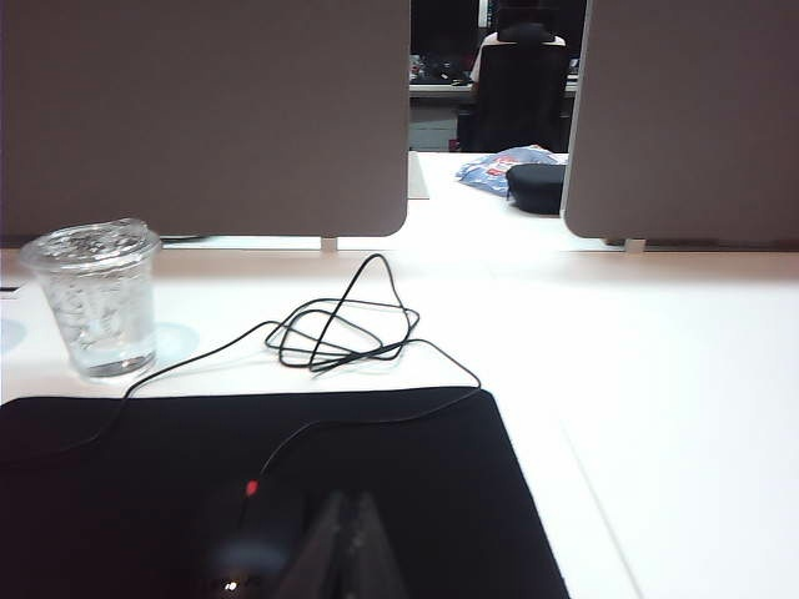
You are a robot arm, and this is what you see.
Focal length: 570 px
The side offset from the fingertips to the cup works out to 0.220 metres left.
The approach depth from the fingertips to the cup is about 0.290 metres.
